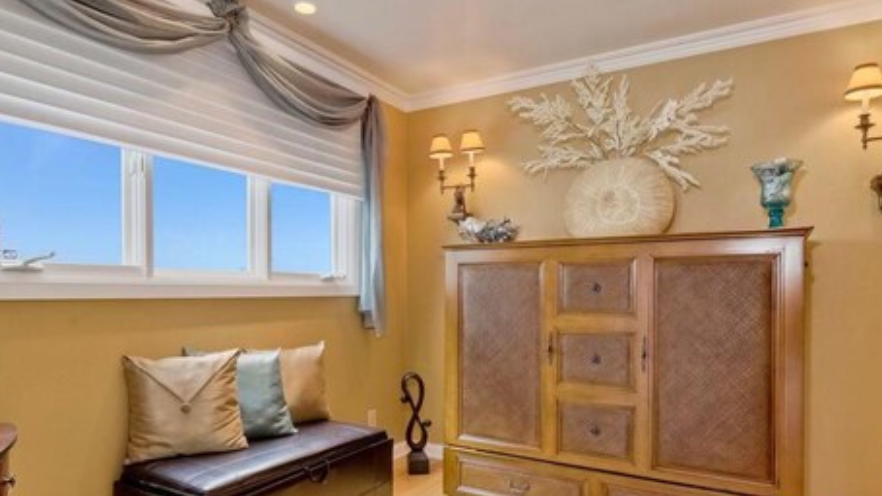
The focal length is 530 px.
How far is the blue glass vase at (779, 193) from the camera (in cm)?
265.4
